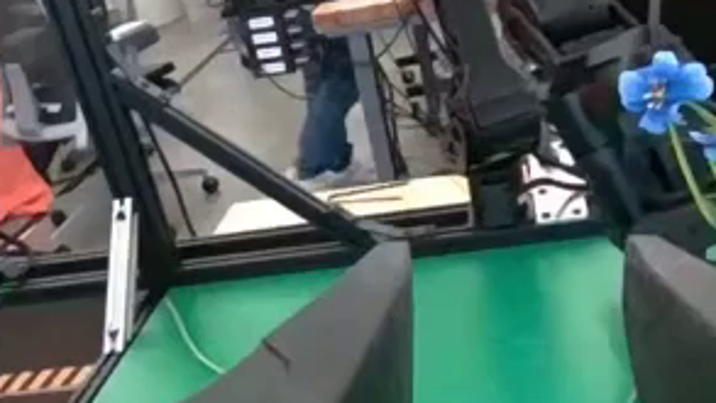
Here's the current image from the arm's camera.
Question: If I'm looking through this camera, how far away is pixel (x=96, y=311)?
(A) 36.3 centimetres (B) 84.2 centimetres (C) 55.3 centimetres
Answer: (B)

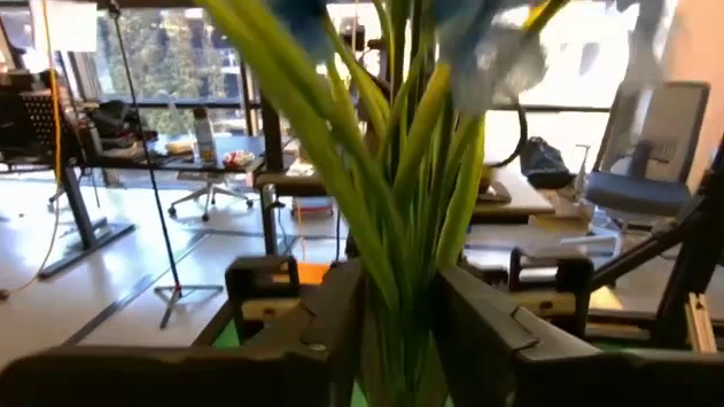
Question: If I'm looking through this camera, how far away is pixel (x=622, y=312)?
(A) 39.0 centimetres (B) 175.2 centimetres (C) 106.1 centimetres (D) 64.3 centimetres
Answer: (D)

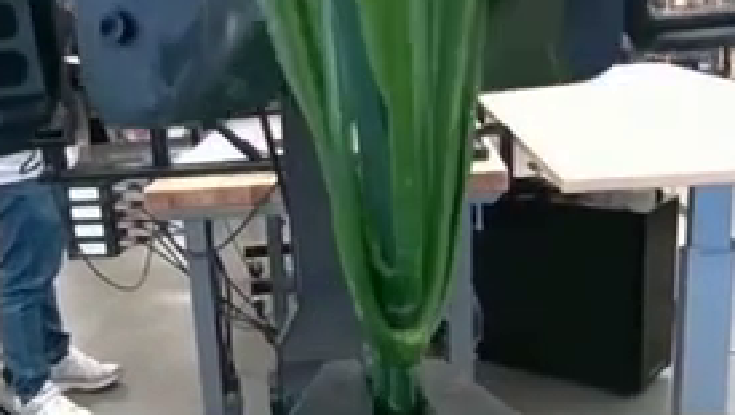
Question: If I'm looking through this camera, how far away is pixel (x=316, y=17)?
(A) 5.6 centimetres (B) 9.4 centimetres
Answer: (B)

